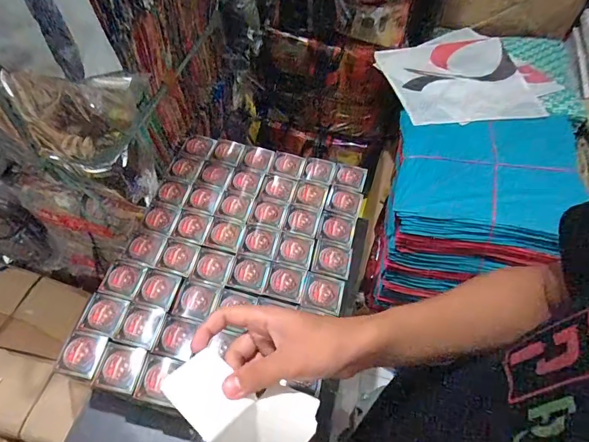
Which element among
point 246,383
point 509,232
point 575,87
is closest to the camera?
point 246,383

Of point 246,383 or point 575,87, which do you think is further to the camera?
point 575,87

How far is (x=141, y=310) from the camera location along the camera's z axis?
21.61 inches

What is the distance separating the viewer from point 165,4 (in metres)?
0.759

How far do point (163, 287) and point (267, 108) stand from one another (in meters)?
0.971

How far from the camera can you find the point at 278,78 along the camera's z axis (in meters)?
1.279

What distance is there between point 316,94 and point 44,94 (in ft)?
2.883

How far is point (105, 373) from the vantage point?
494 mm

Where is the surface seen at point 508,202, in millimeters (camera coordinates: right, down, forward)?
(420, -37, 788)

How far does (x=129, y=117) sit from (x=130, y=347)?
447mm

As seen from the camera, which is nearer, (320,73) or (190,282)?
(190,282)

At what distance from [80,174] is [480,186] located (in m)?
0.819

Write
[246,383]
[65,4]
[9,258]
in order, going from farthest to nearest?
[9,258] > [65,4] > [246,383]

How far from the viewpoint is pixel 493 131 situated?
937 millimetres

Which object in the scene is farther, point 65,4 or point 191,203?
point 191,203

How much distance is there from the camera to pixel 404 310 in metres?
0.367

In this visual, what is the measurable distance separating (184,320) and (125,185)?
40.4 cm

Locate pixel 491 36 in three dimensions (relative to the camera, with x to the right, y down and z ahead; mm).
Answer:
(562, -532, 1149)

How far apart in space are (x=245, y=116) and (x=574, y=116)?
3.078ft

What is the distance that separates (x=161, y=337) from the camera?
20.88 inches

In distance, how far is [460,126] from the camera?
36.58 inches

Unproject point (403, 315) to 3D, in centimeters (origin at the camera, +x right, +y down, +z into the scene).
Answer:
(10.0, 8.8, 36.1)

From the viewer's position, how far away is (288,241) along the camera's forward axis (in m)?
0.624
